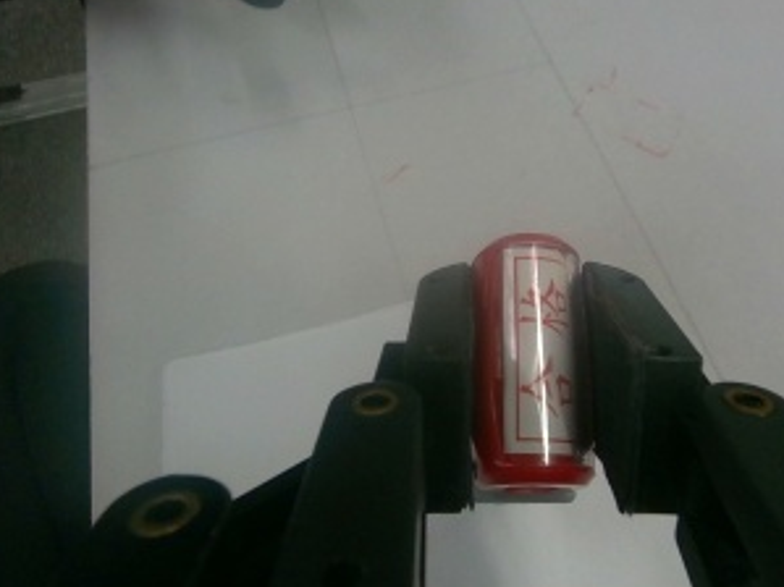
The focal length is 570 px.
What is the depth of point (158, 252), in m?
0.207
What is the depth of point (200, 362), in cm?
18.6
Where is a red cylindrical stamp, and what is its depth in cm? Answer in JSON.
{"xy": [528, 441], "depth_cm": 8.6}
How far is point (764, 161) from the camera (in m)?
0.230
